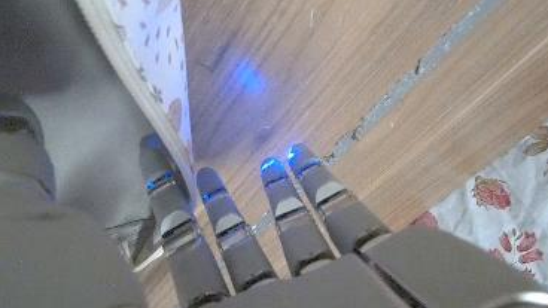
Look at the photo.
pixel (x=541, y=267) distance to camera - 360 millimetres
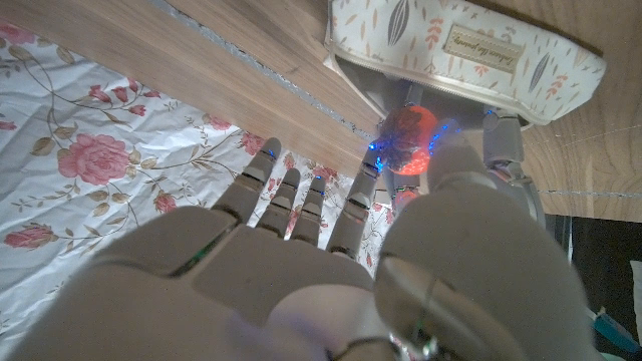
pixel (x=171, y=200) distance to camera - 430 millimetres
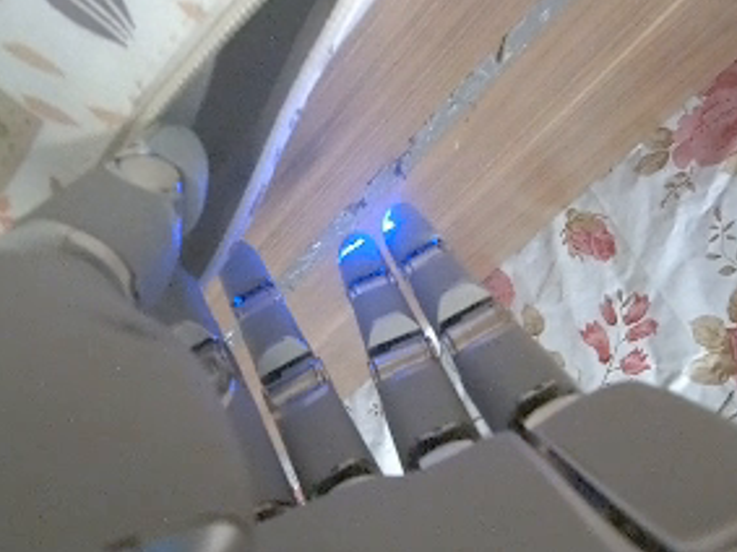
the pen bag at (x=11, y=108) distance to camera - 114 millimetres
